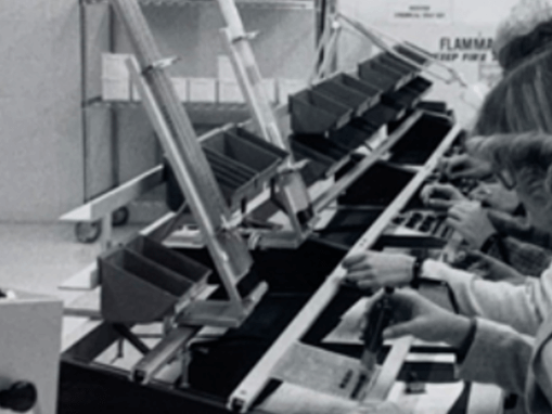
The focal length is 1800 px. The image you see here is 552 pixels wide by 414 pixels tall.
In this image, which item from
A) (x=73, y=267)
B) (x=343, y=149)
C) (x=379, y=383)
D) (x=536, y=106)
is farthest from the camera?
(x=73, y=267)

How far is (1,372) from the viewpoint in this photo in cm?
203

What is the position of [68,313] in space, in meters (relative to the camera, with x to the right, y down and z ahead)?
(-0.31, 0.16, 2.66)

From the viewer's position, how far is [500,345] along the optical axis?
272cm

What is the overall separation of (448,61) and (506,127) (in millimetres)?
5756

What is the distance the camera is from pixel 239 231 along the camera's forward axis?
3140mm

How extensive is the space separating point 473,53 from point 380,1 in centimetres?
58

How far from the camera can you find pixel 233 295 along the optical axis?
108 inches

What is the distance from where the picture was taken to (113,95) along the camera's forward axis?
7.99m

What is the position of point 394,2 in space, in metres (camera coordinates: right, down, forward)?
(0.54, -0.94, 8.28)

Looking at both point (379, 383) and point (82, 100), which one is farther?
point (82, 100)

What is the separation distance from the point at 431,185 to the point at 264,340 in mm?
1863

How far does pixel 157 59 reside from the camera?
106 inches

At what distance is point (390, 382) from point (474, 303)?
0.34 m

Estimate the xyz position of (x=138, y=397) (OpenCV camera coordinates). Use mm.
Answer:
(-186, 257, 2424)

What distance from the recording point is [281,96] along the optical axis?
25.0 feet

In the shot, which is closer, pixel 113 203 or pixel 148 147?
pixel 113 203

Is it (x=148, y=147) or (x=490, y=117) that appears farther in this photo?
(x=148, y=147)

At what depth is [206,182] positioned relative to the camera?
2756mm

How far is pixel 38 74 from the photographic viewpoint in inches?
333

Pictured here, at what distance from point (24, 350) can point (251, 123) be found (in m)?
1.77

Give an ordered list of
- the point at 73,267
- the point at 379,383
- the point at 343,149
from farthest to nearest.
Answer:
the point at 73,267 → the point at 343,149 → the point at 379,383

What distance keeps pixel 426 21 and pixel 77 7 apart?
64.2 inches
